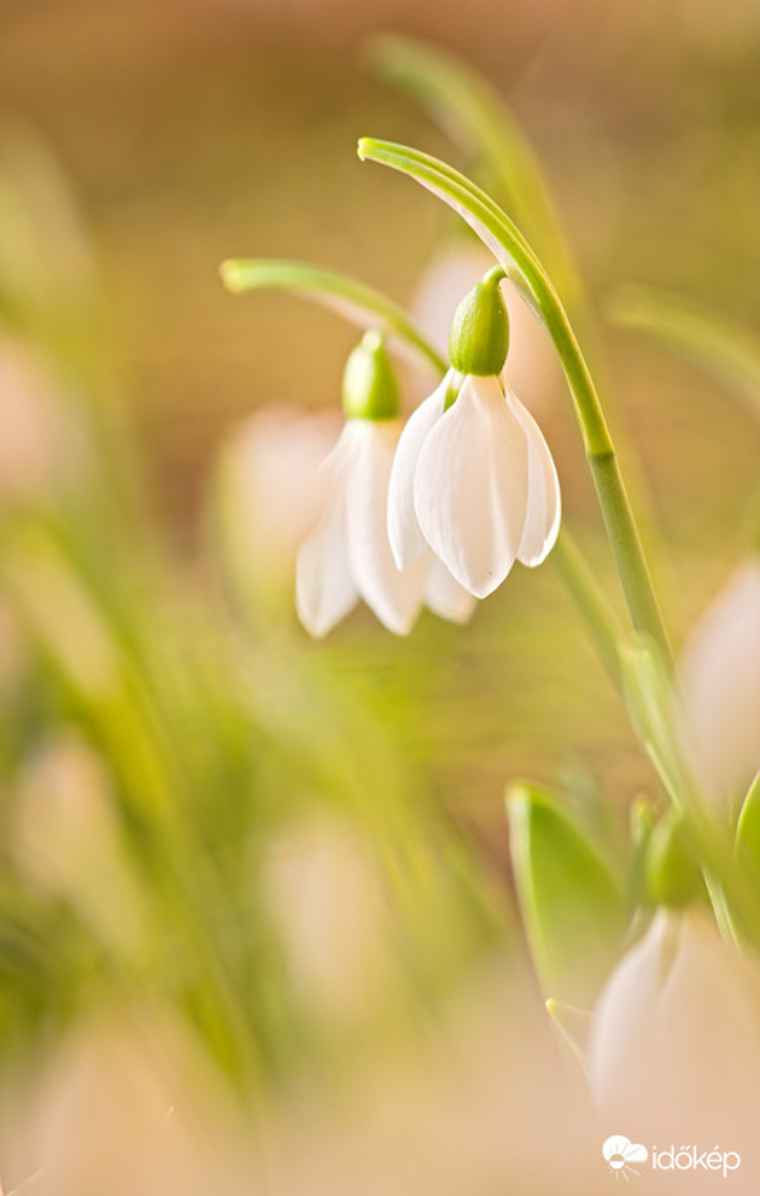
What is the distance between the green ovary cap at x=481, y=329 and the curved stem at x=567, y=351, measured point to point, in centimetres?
1 cm
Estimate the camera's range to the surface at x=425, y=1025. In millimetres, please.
215 mm
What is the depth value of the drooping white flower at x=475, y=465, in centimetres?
18 cm
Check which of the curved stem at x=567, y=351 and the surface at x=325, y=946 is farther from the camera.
the surface at x=325, y=946
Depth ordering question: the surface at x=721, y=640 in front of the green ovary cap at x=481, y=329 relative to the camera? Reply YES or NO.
NO
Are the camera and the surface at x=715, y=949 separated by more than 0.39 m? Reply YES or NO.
NO
